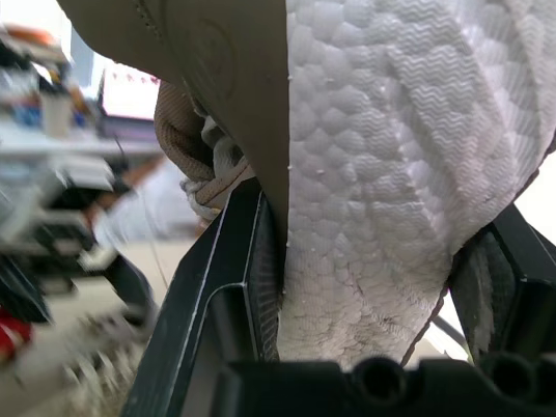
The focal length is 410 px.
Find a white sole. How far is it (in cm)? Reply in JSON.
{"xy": [435, 28], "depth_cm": 5.7}
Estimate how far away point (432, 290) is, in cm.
8.0
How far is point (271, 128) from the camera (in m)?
0.07
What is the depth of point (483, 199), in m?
0.06
